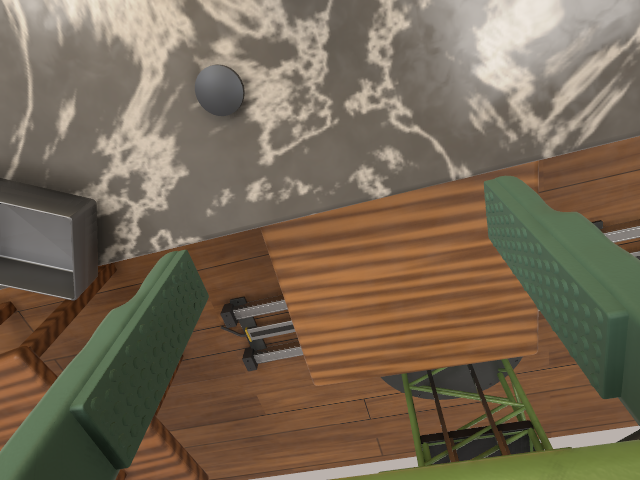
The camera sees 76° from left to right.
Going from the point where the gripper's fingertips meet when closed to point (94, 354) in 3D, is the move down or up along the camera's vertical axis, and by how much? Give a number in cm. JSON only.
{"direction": "down", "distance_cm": 2.7}

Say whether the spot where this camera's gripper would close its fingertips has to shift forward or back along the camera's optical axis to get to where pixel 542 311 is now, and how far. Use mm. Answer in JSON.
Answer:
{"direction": "back", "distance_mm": 41}

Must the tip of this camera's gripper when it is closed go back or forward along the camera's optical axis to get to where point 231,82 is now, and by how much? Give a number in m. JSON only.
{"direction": "forward", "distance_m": 0.321}

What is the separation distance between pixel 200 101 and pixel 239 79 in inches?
2.10

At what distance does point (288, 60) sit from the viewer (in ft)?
1.52

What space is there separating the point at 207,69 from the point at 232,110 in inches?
1.99

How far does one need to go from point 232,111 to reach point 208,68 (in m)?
0.05

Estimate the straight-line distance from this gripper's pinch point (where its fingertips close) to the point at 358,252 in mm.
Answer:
711

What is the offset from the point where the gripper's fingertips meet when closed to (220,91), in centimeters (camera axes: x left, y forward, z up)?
(11.9, 32.4, 17.1)

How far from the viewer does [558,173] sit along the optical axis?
1.27 metres

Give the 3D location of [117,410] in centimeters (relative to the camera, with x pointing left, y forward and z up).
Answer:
(4.8, 9.7, -4.0)

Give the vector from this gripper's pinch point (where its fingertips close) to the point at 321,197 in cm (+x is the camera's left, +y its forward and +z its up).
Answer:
(0.3, 39.5, 5.7)

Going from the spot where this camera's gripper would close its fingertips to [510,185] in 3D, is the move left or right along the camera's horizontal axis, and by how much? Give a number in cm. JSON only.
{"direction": "right", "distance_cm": 5.2}

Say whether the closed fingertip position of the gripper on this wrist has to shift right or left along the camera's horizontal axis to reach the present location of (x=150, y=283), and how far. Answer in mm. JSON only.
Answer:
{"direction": "left", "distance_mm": 59}

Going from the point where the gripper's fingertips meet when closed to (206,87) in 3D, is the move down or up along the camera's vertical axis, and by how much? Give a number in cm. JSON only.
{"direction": "up", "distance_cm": 17.5}

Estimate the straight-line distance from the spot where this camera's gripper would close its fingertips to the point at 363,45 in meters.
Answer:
0.38

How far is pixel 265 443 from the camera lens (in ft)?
6.31

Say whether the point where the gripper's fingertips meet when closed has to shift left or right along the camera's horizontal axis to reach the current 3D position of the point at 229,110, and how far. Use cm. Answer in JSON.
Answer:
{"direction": "left", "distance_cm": 11.1}

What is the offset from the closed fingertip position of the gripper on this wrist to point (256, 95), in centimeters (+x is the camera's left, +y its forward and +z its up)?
(8.0, 33.7, 17.1)

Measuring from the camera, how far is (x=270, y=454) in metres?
1.96
